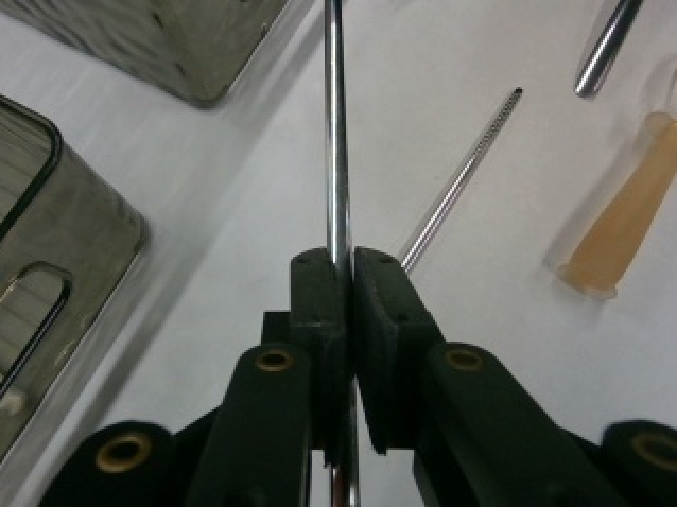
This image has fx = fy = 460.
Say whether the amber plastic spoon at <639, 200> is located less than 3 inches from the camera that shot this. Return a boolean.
false
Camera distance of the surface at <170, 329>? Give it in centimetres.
18 centimetres
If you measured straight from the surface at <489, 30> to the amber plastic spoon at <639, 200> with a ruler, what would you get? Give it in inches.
4 inches
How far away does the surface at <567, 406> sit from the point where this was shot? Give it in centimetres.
18 centimetres
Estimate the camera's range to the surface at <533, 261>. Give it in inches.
8 inches
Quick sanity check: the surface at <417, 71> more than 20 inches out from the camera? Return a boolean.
false
